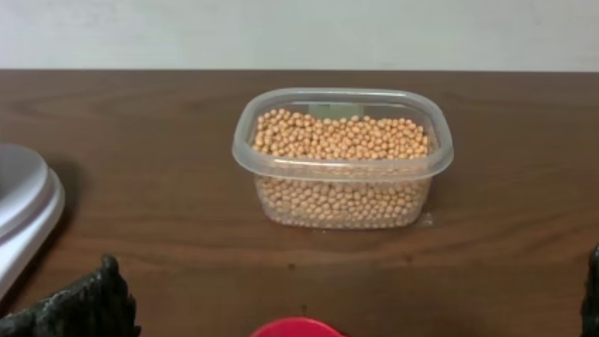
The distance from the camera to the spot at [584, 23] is 0.549 m.
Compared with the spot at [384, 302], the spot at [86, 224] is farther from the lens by 0.074 m.
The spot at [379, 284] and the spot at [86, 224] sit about 0.226 m from each other.
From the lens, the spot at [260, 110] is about 0.374 m away.
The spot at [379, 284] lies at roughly 0.307 m from the camera.
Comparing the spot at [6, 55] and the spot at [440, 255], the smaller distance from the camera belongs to the spot at [440, 255].
